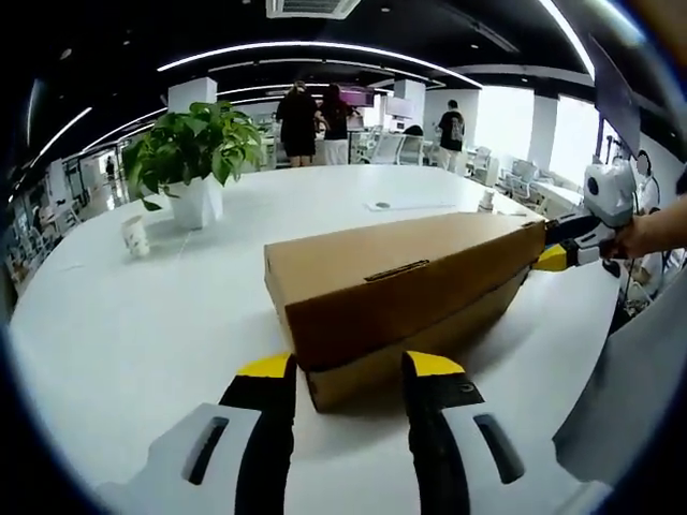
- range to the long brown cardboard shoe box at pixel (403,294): 0.11 metres
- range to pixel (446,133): 3.07 metres
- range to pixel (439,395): 0.07 metres
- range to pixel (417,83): 5.12 metres
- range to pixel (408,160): 3.09 metres
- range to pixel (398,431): 0.15 metres
